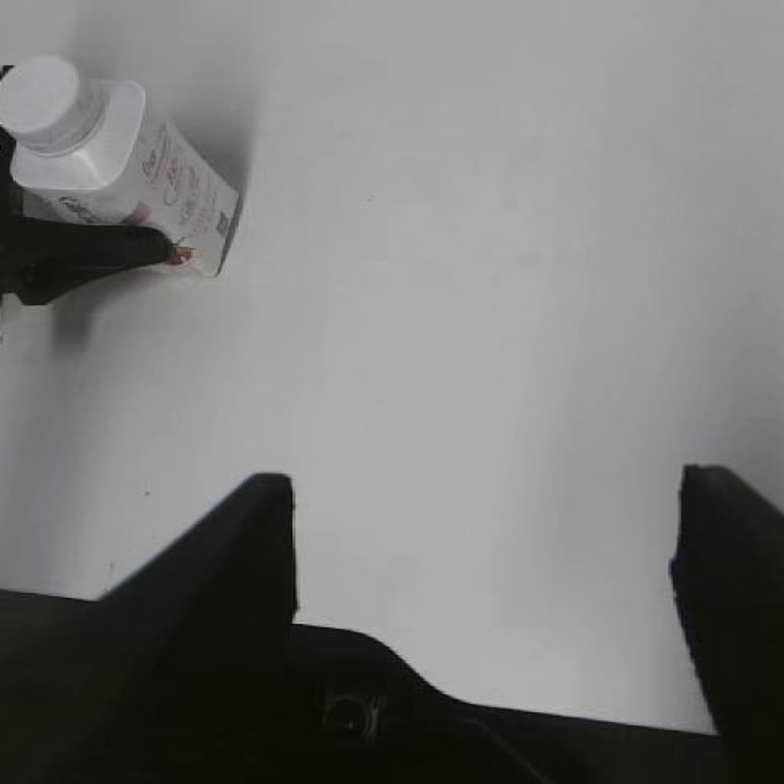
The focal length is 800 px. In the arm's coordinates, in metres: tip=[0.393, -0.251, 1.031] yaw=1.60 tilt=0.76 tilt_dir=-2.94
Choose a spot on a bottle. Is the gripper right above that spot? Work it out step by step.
Bottle: at (126, 162)
Going straight down, the gripper lands at: (573, 595)
Gap right in the picture ≈ -0.186 m
Gap up in the picture ≈ 0.186 m
Picture right, in the arm's axes = (cos(yaw), sin(yaw)) = (cos(1.60), sin(1.60)) = (-0.029, 1.000)
Picture up, in the arm's axes = (-sin(yaw), cos(yaw)) = (-1.000, -0.029)
Move = gap right * picture right + gap up * picture up = -0.186 * (-0.029, 1.000) + 0.186 * (-1.000, -0.029) = (-0.181, -0.191) m
Target = tip + move = (0.393, -0.251) + (-0.181, -0.191) = (0.212, -0.442) m
Length of the move = sqrt((-0.181)^2 + (-0.191)^2) = 0.263 m
Lined up (within 0.02 m)? 0.263 >= 0.02, so no
